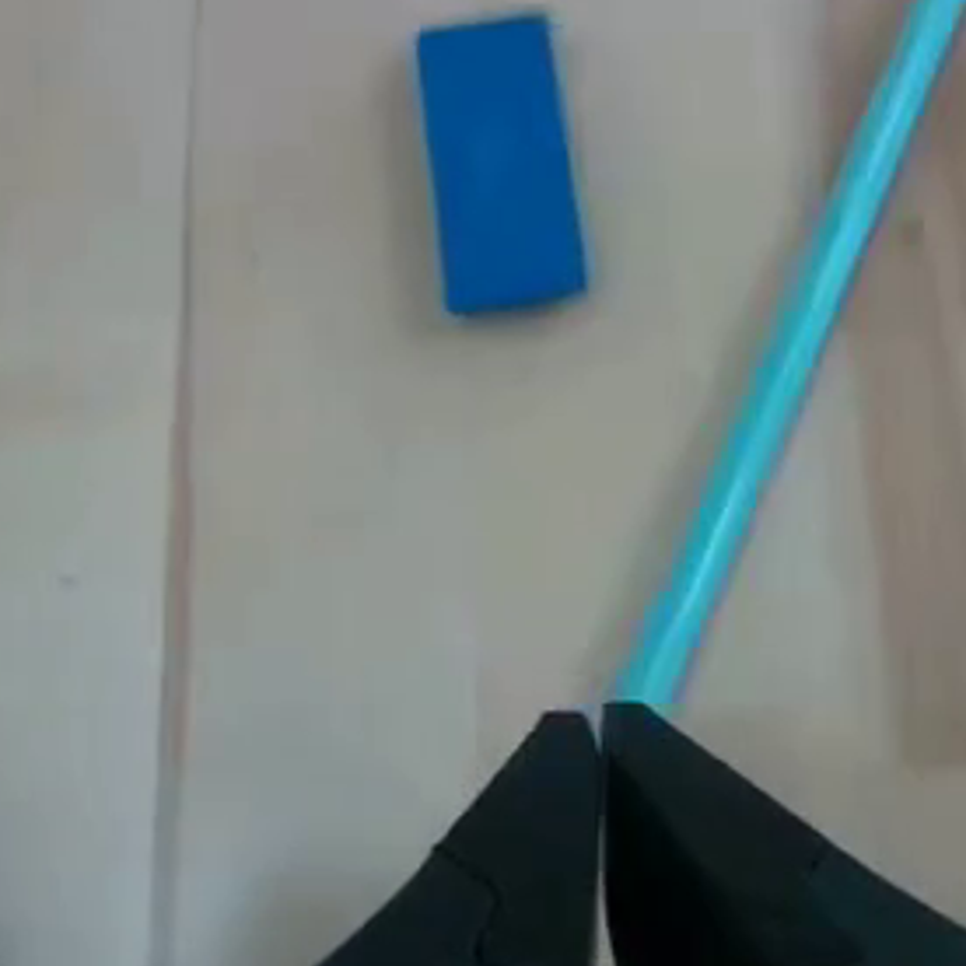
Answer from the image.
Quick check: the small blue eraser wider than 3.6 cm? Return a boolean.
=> false
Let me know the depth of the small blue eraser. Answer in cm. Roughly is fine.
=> roughly 16 cm
